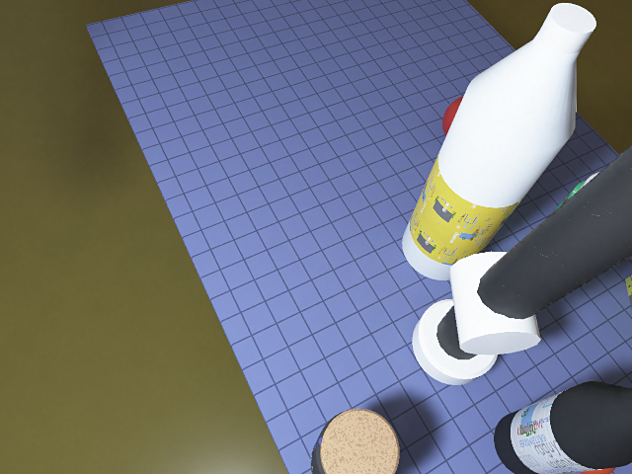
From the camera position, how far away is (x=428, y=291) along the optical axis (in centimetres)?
53.8

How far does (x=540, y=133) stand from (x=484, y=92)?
0.05 m

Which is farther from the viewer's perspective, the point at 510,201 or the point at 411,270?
the point at 411,270

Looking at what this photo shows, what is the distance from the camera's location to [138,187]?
4.326 ft

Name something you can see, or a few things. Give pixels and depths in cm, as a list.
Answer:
- bottle (499, 144): 35.0 cm

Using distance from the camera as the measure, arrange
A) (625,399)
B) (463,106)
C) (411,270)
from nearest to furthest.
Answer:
(625,399) → (463,106) → (411,270)

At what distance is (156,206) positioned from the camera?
129.1 centimetres

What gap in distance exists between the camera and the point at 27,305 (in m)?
1.14

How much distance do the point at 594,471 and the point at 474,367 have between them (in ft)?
0.45

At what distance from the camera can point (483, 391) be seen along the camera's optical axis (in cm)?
48.6

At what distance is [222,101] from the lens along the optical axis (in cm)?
66.2

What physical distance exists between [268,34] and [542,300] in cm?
58.8

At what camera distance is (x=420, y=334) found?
479mm

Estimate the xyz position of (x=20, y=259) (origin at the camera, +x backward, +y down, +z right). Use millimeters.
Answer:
(-1197, 54, -712)

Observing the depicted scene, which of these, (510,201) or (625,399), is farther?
(510,201)

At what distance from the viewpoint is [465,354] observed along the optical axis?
44.8 centimetres

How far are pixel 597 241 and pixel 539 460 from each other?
0.735ft

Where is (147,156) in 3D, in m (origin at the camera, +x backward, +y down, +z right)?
(-0.609, -0.100, -0.209)
